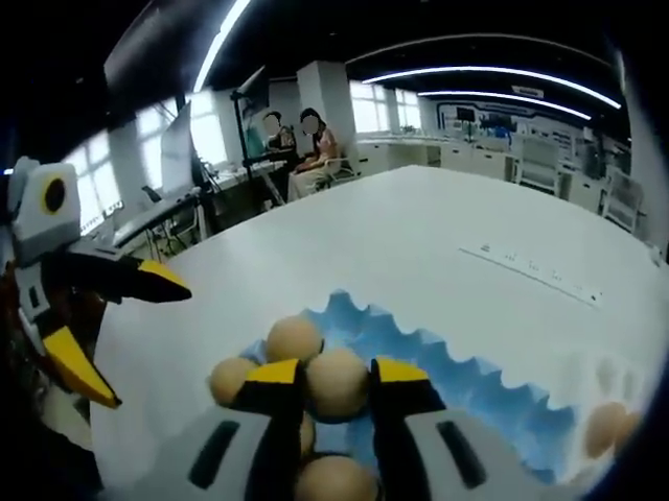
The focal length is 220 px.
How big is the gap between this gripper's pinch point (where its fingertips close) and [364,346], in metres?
0.032

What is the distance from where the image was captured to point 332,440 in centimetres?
8.4

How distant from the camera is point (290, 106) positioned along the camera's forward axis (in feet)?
12.479

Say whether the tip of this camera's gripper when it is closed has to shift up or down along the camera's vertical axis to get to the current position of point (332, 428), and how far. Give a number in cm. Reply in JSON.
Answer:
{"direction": "down", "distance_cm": 3.5}

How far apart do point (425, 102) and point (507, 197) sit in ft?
22.145

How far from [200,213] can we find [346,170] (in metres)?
1.504

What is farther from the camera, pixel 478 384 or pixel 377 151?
pixel 377 151

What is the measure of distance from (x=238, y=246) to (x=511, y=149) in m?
2.615

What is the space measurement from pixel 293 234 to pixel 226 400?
12.85 inches

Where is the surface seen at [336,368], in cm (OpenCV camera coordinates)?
(-0.1, 6.0, 10.8)

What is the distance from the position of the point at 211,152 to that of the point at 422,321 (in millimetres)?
4374

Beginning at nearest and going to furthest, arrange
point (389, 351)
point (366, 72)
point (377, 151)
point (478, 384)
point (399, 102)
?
point (478, 384) < point (389, 351) < point (377, 151) < point (366, 72) < point (399, 102)

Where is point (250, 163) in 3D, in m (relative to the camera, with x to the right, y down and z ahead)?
(-0.674, -0.734, 1.484)

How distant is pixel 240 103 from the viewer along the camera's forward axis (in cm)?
135.3

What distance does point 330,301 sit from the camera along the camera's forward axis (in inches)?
7.76

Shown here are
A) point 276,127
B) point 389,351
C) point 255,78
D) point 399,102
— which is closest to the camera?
point 389,351

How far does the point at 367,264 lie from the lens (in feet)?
0.932

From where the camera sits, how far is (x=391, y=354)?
0.148 meters

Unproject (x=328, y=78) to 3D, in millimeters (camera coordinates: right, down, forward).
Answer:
(-165, -3306, 3030)

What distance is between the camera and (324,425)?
9.3 cm

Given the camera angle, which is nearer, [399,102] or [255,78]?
[255,78]

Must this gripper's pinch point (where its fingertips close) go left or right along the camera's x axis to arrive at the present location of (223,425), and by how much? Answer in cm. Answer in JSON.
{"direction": "left", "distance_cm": 4.6}

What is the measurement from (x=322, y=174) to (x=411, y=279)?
78.57 inches

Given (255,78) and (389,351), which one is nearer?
(389,351)

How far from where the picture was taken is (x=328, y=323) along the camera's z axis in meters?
0.187

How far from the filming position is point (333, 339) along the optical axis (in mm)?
165

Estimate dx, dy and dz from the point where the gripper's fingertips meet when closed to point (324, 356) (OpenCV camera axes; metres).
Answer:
(-0.019, 0.001, -0.011)
